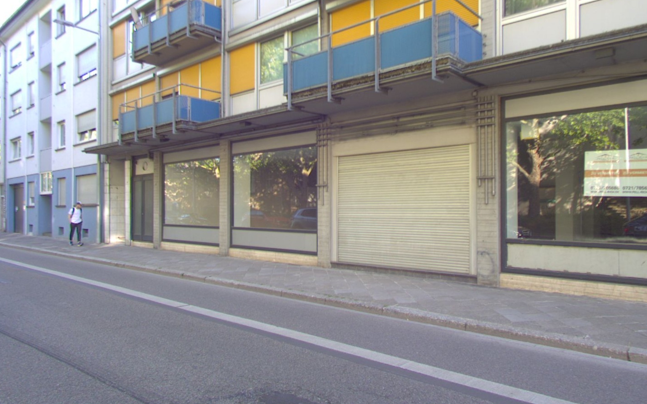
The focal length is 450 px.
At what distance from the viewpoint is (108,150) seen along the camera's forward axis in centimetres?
1699

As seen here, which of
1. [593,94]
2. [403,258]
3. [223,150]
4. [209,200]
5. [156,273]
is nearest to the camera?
[593,94]

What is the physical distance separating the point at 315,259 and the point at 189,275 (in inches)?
117

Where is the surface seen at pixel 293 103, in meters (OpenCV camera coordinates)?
(-0.64, -2.02, 9.62)

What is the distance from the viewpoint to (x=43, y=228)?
82.6 feet

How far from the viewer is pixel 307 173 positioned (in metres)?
21.7

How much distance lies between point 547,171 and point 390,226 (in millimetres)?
10328

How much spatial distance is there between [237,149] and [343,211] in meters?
4.34

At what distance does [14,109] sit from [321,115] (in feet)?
86.4

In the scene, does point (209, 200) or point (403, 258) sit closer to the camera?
point (403, 258)

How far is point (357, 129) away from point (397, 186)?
1620 mm

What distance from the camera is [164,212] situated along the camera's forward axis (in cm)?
1614

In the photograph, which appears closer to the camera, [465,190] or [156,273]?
[465,190]

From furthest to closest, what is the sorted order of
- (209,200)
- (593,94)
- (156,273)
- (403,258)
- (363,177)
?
(209,200) > (156,273) > (363,177) > (403,258) > (593,94)

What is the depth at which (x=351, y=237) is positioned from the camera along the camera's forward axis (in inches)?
411

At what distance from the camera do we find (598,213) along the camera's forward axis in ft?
46.0

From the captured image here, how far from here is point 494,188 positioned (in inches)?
321

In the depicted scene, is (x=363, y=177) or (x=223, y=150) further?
(x=223, y=150)

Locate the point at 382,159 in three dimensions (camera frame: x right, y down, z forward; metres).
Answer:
(1.28, -0.91, 9.88)

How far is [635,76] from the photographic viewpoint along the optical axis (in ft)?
22.3

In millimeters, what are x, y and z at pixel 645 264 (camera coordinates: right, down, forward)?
(4786, 909, 6747)

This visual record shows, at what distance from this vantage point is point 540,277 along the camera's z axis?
303 inches

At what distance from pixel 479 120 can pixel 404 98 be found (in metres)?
1.63
